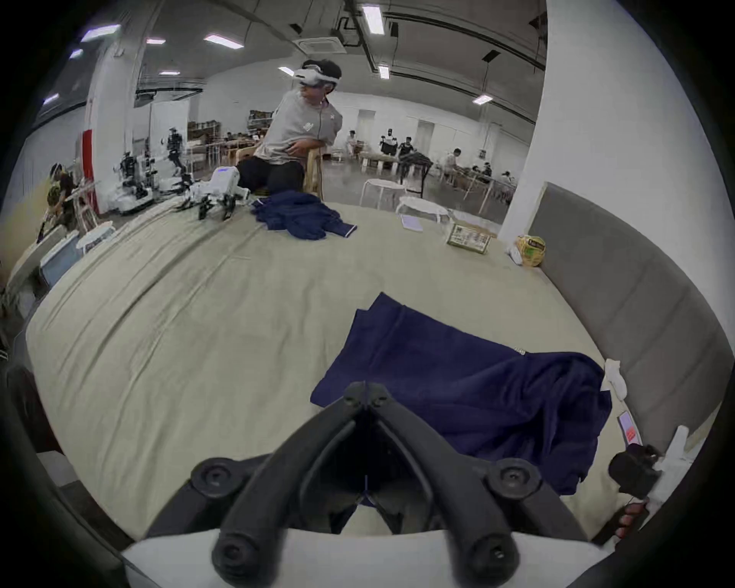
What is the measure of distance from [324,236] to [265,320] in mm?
337

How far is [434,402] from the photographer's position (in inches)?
8.80

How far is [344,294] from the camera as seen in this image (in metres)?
0.417

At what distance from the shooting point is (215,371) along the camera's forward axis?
0.244 meters

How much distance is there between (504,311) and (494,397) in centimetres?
31.2

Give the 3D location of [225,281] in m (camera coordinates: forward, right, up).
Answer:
(0.386, -0.292, 0.027)

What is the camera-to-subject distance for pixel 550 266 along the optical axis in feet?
2.282

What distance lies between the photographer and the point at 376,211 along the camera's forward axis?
876mm

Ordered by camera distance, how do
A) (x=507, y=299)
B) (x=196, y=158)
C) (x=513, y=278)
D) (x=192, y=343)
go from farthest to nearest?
(x=196, y=158), (x=513, y=278), (x=507, y=299), (x=192, y=343)

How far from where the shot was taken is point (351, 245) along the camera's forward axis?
1.915 ft

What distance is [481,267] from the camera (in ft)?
2.073

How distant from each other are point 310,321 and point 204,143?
5.890m

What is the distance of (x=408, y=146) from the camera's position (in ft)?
21.291

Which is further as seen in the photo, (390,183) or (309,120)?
(390,183)

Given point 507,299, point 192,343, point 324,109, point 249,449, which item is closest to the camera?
point 249,449

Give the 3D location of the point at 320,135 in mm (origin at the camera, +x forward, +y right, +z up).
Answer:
(1048, -280, 945)

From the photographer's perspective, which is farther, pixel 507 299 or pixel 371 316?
pixel 507 299

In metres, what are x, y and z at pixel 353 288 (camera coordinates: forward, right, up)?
(0.435, -0.028, 0.013)

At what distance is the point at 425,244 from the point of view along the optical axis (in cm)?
68.0

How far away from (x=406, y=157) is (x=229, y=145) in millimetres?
7730

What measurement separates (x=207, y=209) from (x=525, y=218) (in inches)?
63.29

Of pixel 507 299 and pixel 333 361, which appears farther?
pixel 507 299

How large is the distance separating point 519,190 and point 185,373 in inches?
67.98
